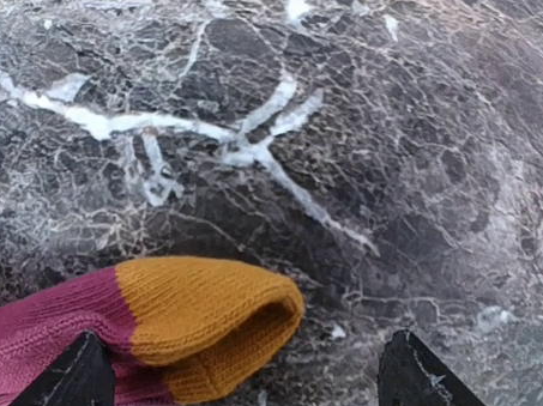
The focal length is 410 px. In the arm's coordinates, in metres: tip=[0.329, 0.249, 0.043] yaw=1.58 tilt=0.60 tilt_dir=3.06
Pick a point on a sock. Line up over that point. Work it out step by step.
Sock: at (186, 326)
Spot straight below the gripper: (243, 314)
Gap right in the image: about -0.014 m
Gap up in the image: about -0.003 m
Image right, in the arm's axes = (cos(yaw), sin(yaw)) = (cos(1.58), sin(1.58)) = (-0.009, 1.000)
Image up, in the arm's axes = (-sin(yaw), cos(yaw)) = (-1.000, -0.009)
Move = gap right * image right + gap up * image up = -0.014 * (-0.009, 1.000) + (-0.003) * (-1.000, -0.009) = (0.003, -0.014) m
Goal = tip + move = (0.329, 0.249) + (0.003, -0.014) = (0.332, 0.235) m
Distance to move = sqrt(0.003^2 + (-0.014)^2) = 0.014 m
Already lined up (within 0.02 m)? 0.014 < 0.02, so yes
